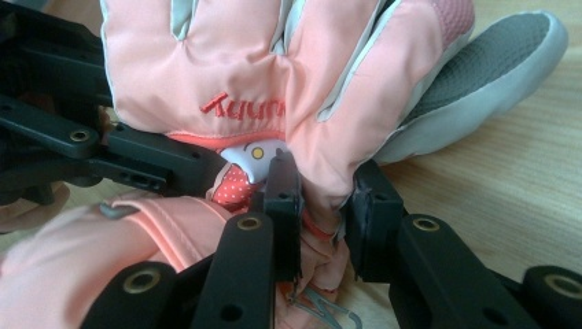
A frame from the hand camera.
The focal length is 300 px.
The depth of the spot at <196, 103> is 8.3 centimeters.
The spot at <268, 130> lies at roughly 9.3 centimeters from the camera.
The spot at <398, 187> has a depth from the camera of 12.9 centimeters.
